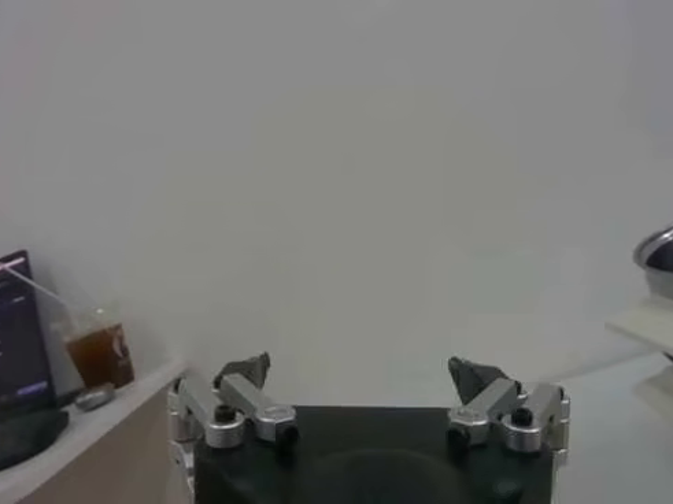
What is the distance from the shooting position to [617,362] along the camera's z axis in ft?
2.117

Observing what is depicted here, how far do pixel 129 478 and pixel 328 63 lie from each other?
2.496ft

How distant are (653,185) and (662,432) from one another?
334mm

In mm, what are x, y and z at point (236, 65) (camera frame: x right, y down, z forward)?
(-149, -277, 671)

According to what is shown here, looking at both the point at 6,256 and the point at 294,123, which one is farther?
the point at 6,256

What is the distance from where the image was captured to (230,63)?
671 mm

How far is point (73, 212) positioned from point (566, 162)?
2.487 feet

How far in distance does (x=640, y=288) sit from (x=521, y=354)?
193 millimetres

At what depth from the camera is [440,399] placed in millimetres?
690

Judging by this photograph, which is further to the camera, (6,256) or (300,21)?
(6,256)

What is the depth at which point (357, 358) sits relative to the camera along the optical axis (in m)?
0.702

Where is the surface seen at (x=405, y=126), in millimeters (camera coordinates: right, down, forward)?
(99, -181, 652)

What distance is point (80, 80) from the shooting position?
700 mm

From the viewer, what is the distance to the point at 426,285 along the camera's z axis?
0.675 meters

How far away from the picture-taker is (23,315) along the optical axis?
0.711m

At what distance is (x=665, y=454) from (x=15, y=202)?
0.946 metres

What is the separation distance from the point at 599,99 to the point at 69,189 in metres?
0.807

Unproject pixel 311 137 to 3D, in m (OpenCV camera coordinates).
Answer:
(-0.036, -0.169, 0.670)

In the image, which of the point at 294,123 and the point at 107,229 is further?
the point at 107,229

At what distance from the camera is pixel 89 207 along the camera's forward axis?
723mm

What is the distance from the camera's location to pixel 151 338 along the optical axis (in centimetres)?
73.9
